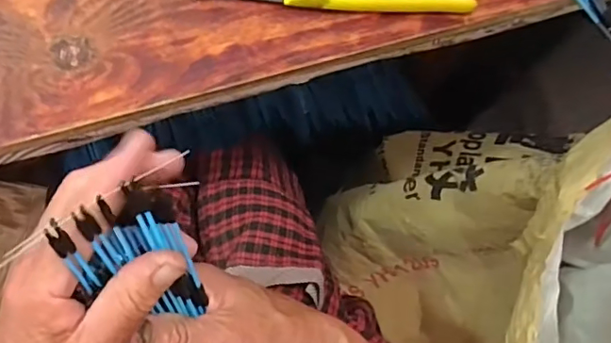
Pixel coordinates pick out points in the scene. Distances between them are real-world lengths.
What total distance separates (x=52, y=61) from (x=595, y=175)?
1.429 ft

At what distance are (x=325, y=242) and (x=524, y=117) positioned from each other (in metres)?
0.491

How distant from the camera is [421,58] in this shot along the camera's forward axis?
1009 mm

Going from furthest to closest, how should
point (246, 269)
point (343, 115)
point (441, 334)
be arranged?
point (343, 115), point (441, 334), point (246, 269)

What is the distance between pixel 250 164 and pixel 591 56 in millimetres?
678

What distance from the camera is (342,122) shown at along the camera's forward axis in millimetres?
978

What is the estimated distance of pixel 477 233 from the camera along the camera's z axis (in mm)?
679

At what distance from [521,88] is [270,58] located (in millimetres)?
832

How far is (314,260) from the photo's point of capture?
0.517 m

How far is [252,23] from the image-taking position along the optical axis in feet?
1.267

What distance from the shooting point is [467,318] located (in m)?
0.832

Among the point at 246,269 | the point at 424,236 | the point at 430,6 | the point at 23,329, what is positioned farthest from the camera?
the point at 424,236

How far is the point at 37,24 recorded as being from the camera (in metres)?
0.376

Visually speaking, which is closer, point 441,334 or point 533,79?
point 441,334

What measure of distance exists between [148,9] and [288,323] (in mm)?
249

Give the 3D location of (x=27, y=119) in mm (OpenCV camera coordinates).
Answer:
(-194, -37, 351)

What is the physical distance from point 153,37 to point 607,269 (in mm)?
522

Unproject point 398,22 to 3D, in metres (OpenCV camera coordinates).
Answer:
(0.066, -0.109, 0.398)

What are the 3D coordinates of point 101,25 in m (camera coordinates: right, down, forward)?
(-0.152, -0.109, 0.380)

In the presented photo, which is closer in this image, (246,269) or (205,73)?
(205,73)

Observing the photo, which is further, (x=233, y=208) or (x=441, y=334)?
(x=441, y=334)

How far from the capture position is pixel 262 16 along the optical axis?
389 millimetres

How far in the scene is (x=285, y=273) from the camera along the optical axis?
1.603 ft
